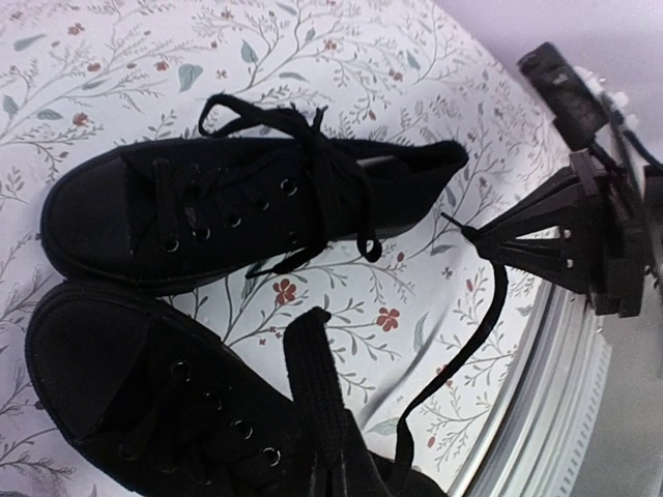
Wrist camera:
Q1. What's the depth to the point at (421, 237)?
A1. 0.270 m.

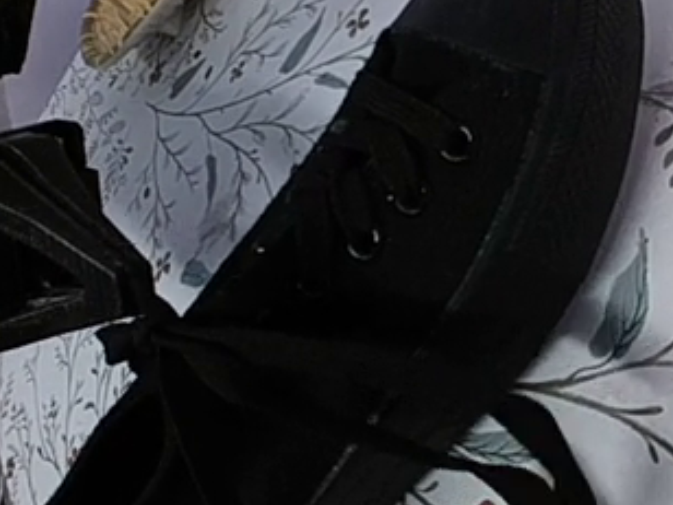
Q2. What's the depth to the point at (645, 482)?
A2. 0.144 m.

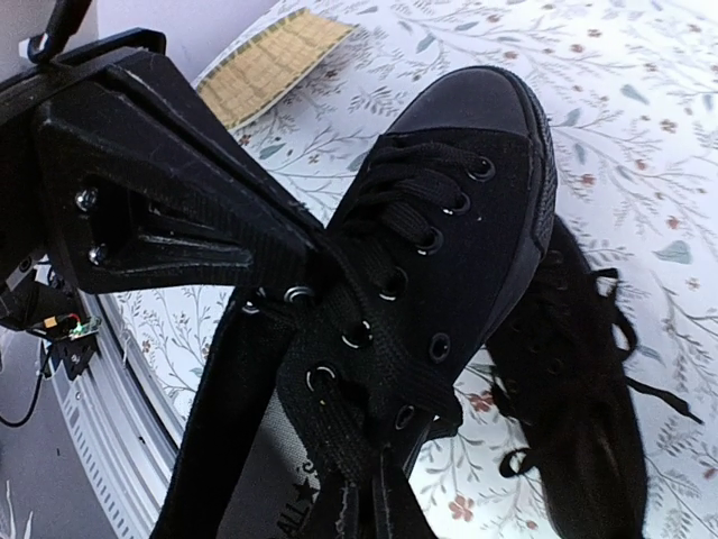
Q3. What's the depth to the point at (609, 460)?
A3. 0.145 m.

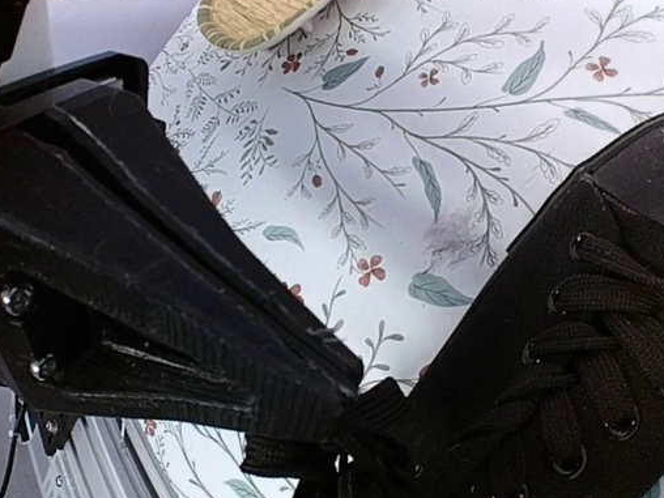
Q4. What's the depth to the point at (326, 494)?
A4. 0.079 m.

